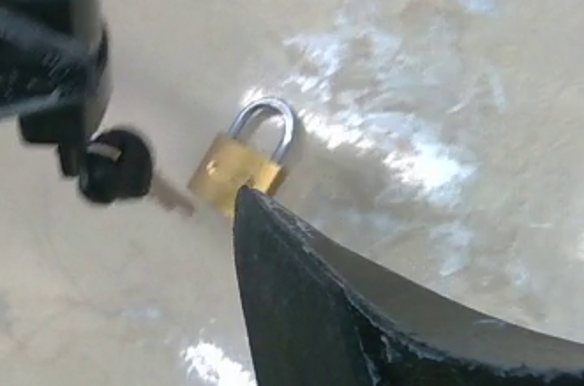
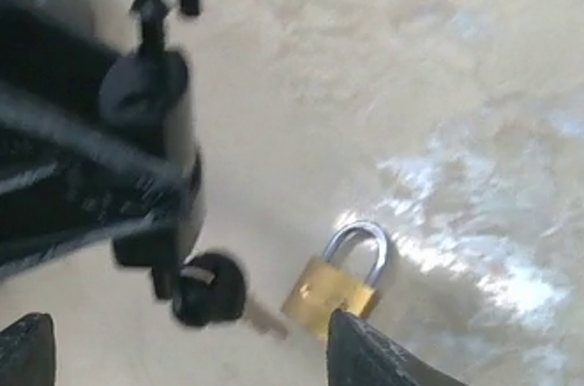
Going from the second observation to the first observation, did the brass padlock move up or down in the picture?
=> Up.
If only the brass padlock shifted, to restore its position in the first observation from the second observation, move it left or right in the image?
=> Left.
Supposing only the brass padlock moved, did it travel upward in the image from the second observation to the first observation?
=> Yes.
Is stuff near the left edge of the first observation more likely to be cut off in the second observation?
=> No.
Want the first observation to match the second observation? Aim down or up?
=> Up.
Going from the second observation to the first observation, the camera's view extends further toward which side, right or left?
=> Right.
